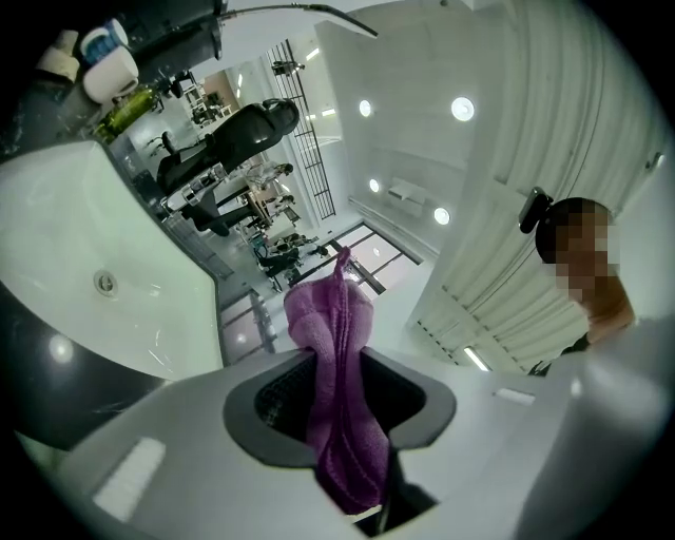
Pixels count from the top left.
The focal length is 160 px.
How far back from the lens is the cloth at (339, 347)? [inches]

Approx. 3.8 in

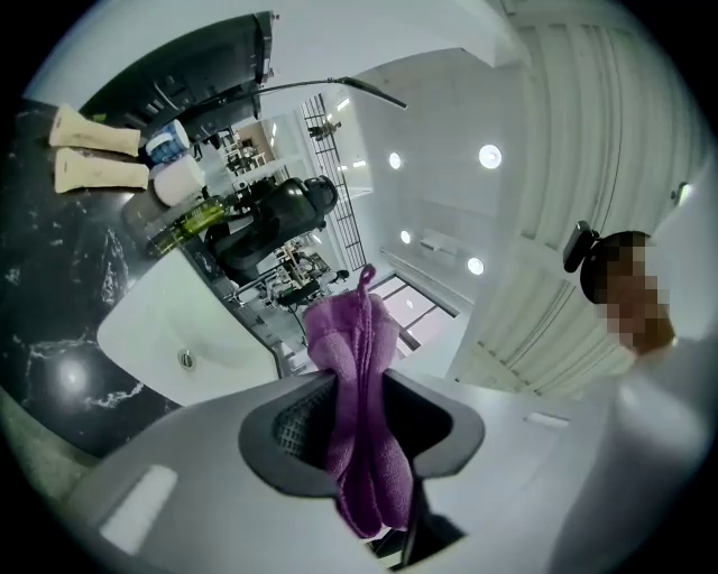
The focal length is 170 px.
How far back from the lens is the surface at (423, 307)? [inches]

Approx. 221.5 in

